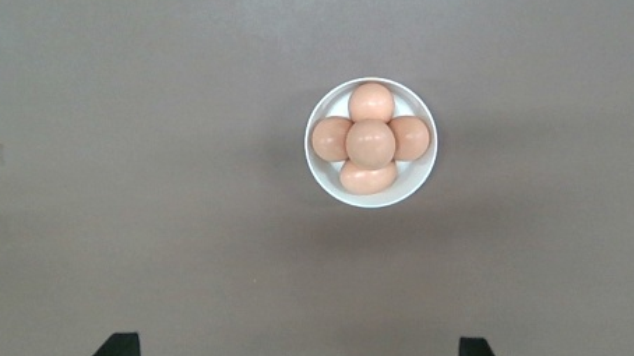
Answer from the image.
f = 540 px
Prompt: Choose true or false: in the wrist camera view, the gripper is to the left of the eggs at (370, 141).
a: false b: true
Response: b

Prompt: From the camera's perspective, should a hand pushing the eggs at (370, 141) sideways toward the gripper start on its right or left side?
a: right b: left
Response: a

